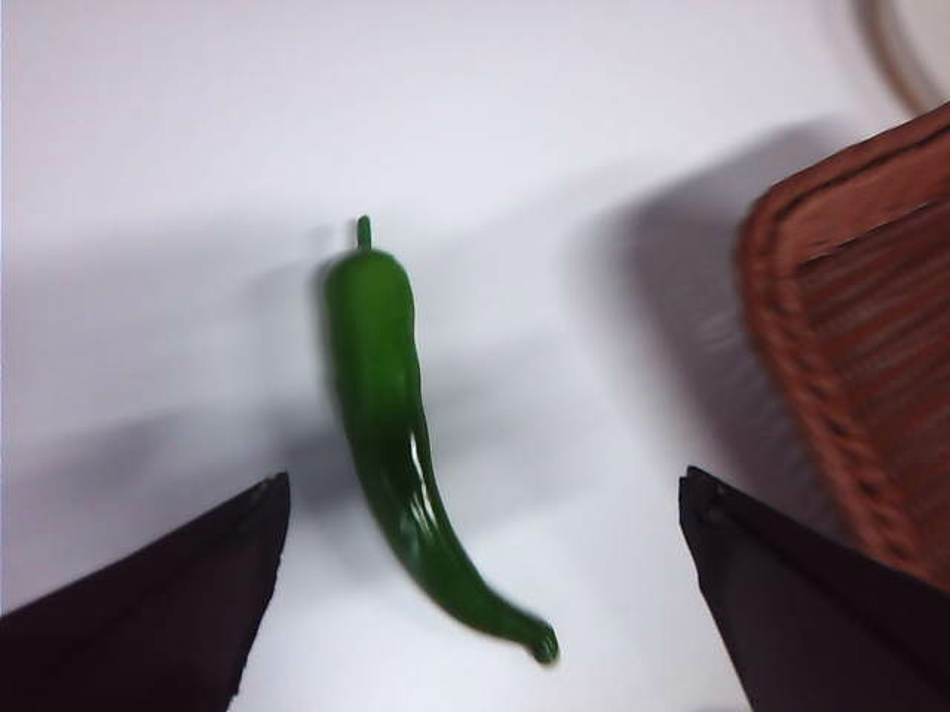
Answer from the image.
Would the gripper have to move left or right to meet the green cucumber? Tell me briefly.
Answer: From what I can see, left.
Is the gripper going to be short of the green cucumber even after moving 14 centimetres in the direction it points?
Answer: no
